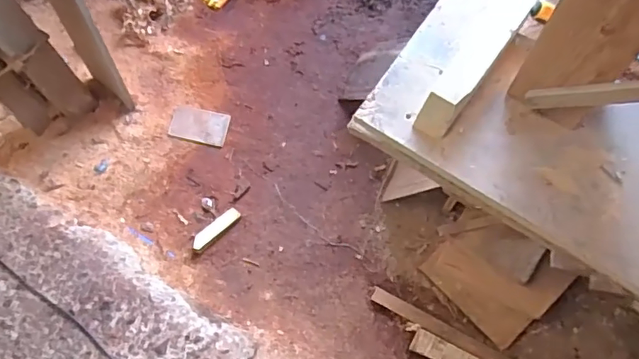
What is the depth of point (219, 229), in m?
1.530
